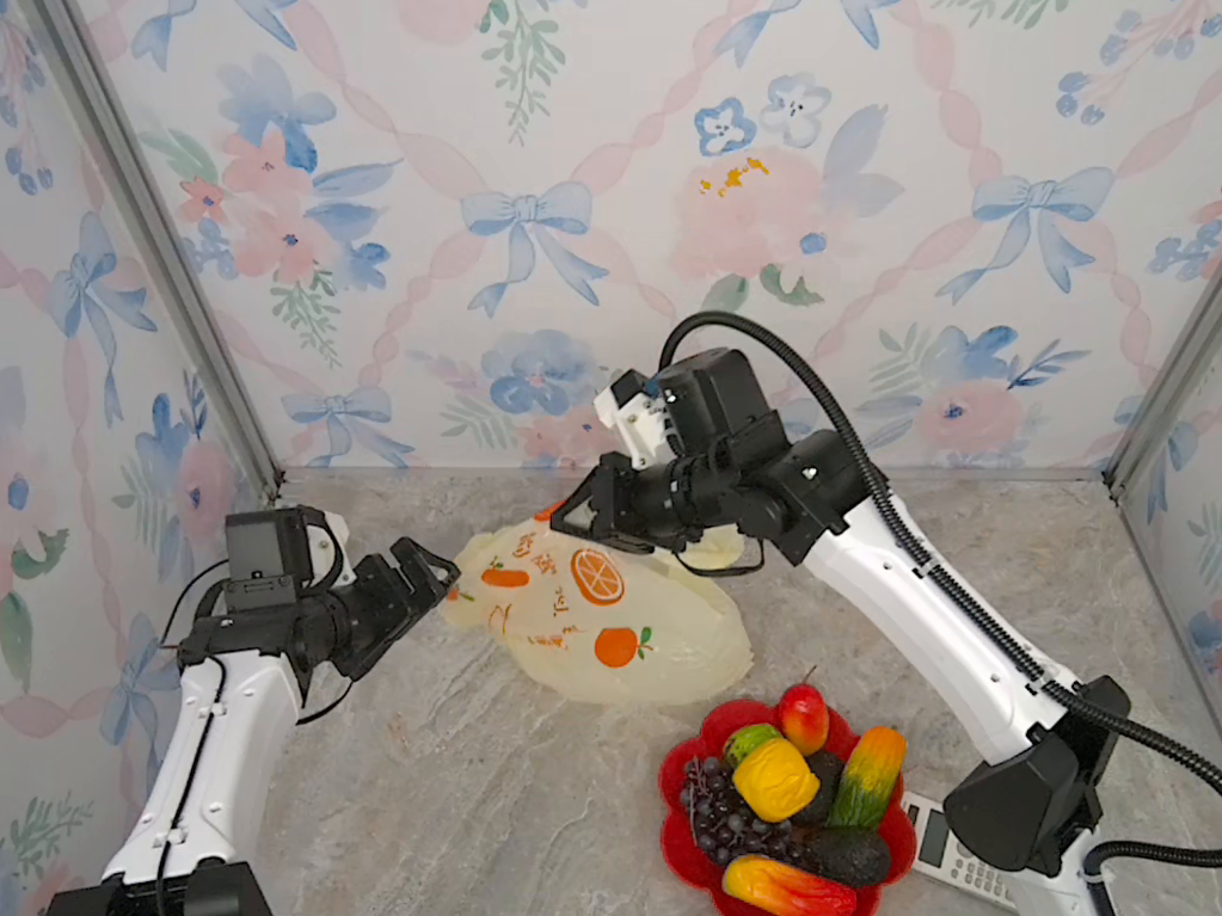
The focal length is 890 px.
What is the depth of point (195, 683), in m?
0.559
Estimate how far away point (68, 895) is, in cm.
42.6
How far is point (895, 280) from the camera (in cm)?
106.9
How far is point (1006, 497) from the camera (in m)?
1.233
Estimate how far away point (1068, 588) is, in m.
1.134
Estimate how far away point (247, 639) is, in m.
0.595
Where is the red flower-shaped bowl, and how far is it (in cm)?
(681, 853), 86.6 cm
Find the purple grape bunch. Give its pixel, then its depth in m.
(720, 818), 0.883 m
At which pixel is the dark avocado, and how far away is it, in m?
(854, 854), 0.829 m
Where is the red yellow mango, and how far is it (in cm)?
(775, 886), 81.0 cm
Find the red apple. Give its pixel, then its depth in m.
(805, 713), 0.923 m
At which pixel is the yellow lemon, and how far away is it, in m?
(777, 782), 0.833 m
